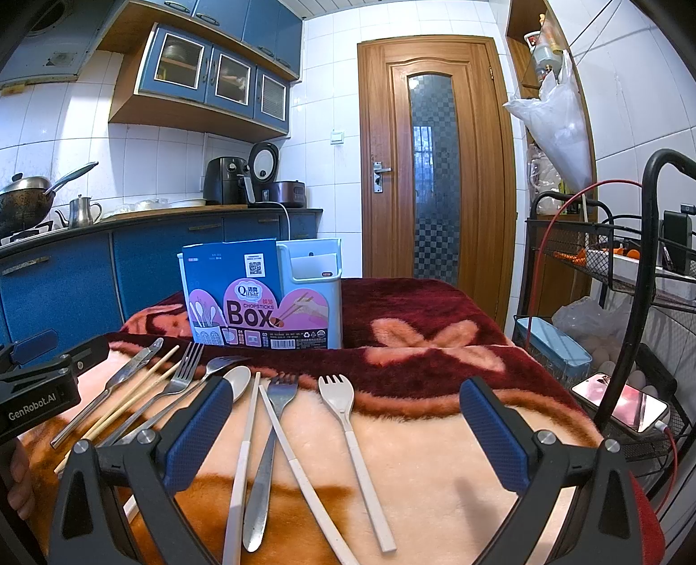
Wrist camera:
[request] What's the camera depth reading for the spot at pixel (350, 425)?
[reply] 165 mm
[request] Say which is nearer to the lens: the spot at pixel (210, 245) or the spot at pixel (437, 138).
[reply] the spot at pixel (210, 245)
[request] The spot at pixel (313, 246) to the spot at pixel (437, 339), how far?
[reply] 191 mm
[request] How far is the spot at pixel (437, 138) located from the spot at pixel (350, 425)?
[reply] 1534 mm
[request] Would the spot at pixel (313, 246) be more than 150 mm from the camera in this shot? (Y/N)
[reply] Y
